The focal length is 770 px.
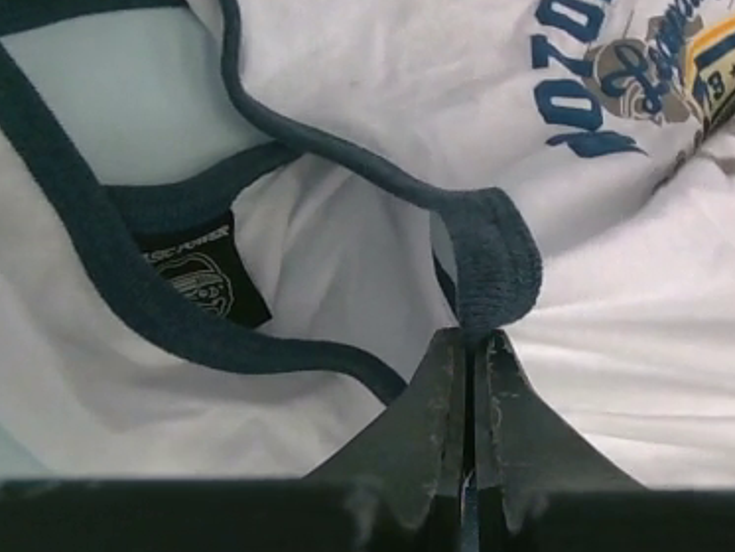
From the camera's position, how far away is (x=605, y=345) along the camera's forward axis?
247 millimetres

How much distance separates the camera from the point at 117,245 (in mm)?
215

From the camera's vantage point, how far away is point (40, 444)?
0.209 metres

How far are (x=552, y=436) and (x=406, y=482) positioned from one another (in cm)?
2.2

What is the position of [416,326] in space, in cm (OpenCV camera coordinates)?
(1.6, 1.6, 24.4)

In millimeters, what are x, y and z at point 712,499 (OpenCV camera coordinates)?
(15, 10, 32)

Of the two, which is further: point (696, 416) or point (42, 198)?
point (696, 416)

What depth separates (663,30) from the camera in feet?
0.986

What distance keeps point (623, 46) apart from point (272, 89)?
5.61 inches

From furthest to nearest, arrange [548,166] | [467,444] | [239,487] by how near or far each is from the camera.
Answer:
[548,166] → [467,444] → [239,487]

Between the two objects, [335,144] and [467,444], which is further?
[335,144]

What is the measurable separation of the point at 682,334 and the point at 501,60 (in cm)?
12.0

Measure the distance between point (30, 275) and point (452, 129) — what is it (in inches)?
5.19

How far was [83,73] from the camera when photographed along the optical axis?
23.3 centimetres

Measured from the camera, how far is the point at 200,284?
230 millimetres

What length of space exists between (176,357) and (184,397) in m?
0.011

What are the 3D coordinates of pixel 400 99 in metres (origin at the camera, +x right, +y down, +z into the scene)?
(0.012, -0.059, 0.259)

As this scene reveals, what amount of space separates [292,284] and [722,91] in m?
0.199

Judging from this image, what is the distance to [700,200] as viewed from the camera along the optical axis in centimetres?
26.7

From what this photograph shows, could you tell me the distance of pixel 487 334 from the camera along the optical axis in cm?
13.7

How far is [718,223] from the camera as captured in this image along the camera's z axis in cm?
27.2

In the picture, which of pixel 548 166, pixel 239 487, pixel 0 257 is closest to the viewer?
pixel 239 487
